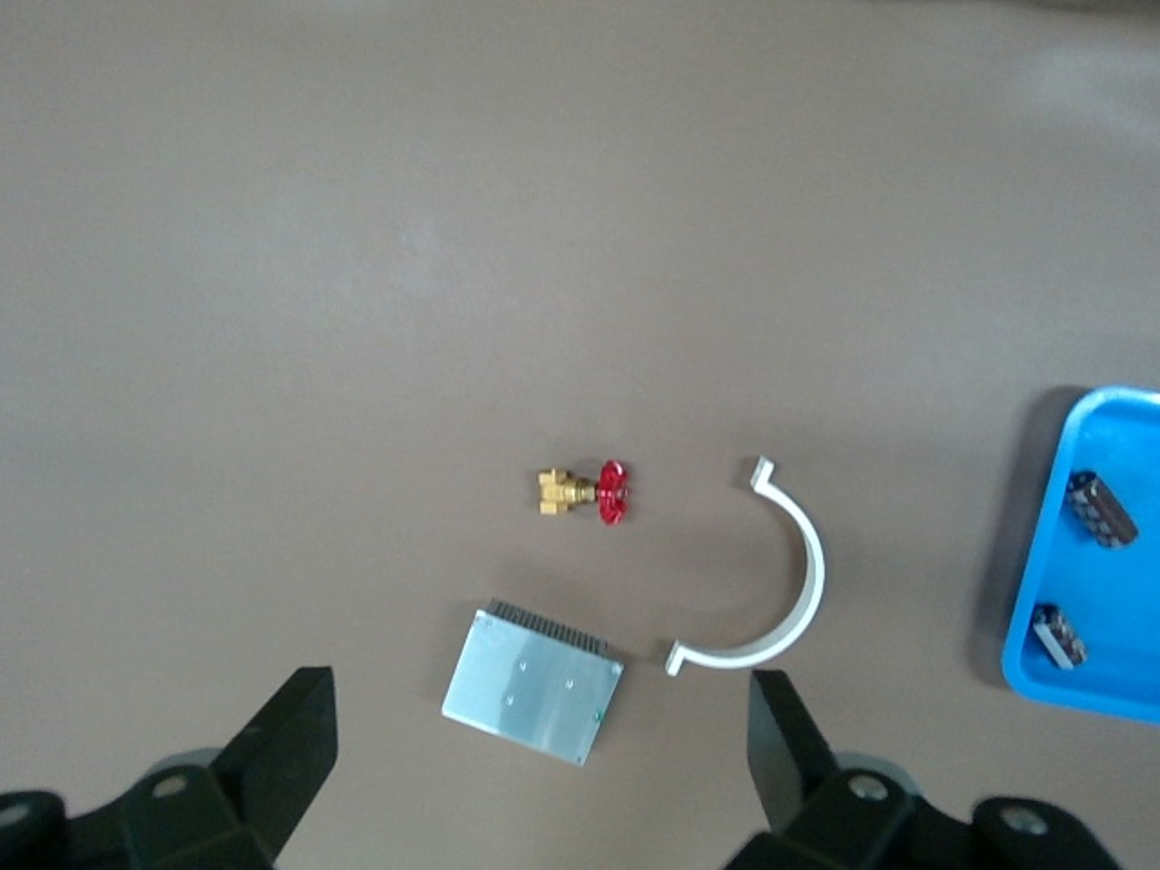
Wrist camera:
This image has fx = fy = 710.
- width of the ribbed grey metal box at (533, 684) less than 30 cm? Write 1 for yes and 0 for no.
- 1
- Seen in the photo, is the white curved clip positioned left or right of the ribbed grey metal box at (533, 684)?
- right
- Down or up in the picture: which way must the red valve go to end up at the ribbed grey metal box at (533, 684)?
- down
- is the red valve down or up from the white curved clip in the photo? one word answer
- up
